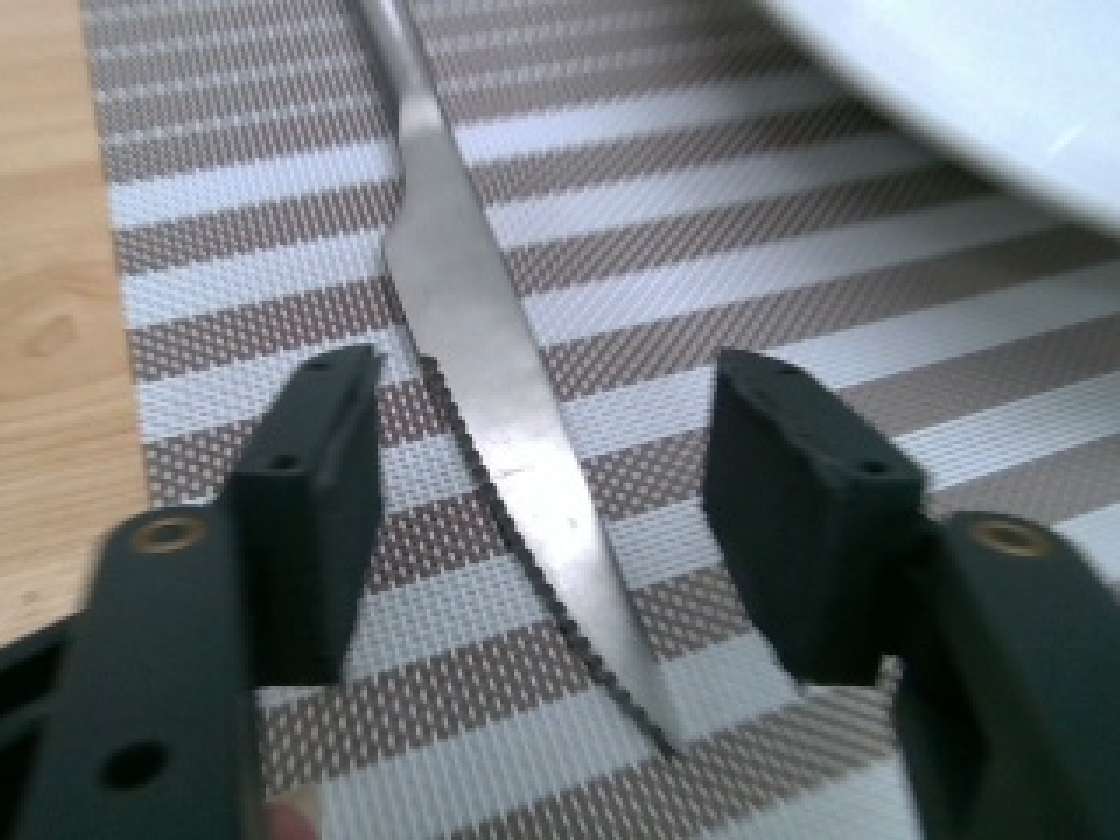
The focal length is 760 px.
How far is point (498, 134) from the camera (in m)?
0.160
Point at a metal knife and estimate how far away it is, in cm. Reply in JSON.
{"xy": [453, 285], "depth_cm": 14.0}
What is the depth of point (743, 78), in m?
0.175
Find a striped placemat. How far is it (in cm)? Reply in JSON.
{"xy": [726, 215], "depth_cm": 15.5}
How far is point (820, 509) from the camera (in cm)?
7.3
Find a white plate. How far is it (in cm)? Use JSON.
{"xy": [1072, 92], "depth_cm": 17.3}
